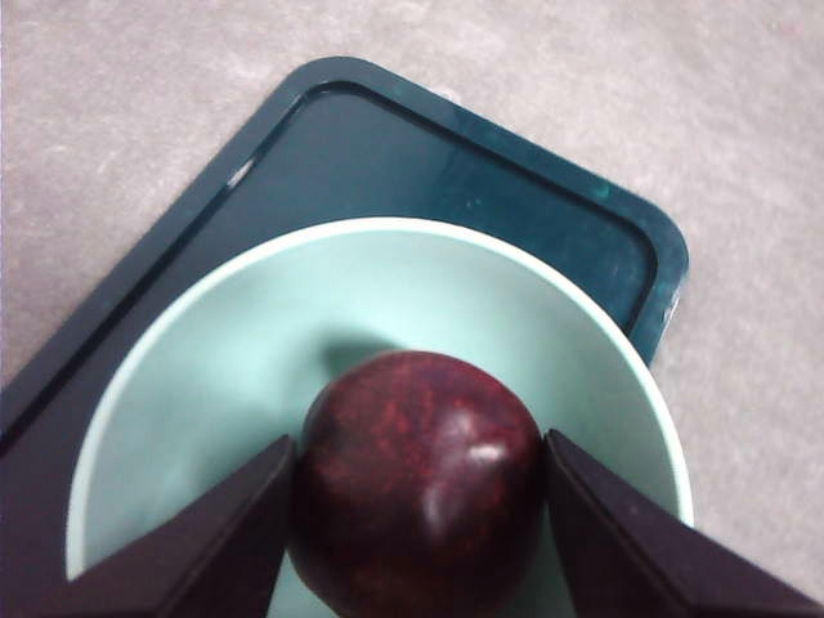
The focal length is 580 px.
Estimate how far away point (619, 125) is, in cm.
23.9
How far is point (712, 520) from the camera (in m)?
0.179
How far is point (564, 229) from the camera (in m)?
0.212
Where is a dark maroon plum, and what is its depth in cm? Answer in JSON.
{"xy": [419, 489], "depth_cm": 10.0}
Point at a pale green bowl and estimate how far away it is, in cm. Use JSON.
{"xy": [424, 285], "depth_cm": 15.3}
